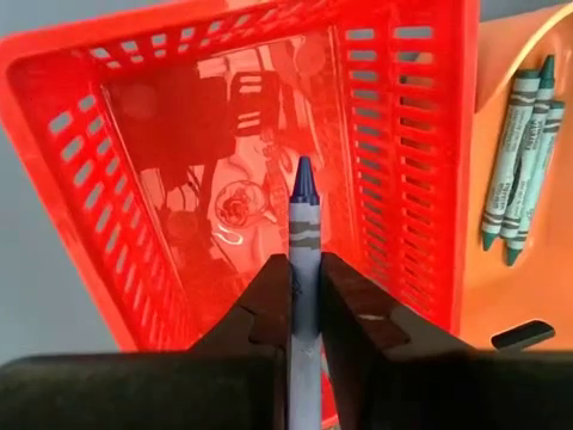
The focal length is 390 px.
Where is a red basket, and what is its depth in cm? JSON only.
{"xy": [165, 103], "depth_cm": 13.7}
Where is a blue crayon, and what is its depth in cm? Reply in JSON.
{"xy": [306, 201], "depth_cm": 9.9}
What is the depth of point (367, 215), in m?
0.175
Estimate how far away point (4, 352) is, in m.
0.160
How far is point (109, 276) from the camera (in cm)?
10.4
